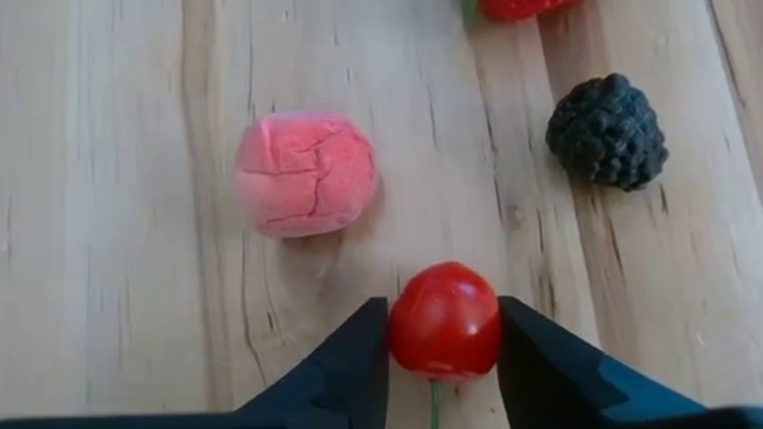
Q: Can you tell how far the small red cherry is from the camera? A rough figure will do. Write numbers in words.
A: nine centimetres
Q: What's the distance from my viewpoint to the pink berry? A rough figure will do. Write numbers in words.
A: ten centimetres
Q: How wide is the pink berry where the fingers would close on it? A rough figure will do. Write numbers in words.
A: three centimetres
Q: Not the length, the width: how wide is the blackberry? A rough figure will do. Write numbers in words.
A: three centimetres
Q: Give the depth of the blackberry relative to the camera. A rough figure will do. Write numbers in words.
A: ten centimetres
